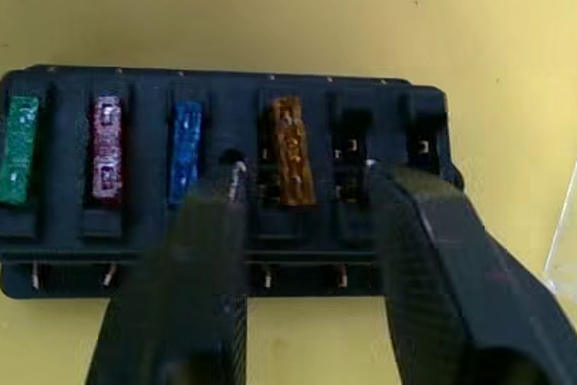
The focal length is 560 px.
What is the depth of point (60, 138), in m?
0.110
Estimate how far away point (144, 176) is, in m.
0.111
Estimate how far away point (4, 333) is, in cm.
12.0
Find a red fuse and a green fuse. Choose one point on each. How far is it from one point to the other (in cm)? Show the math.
Red fuse: pixel (110, 148), depth ≈ 10.8 cm
Green fuse: pixel (20, 151), depth ≈ 10.4 cm
Offset in the image plane ≈ 1.6 cm
Depth offset = 10.8 − 10.4 = 0.4 cm
Straight-line distance = √(offset in the image plane² + depth offset²) = √(1.6² + 0.4²) = 1.6 cm
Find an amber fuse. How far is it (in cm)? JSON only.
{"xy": [289, 151], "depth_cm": 11.1}
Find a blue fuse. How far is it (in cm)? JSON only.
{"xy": [185, 151], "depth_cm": 11.0}
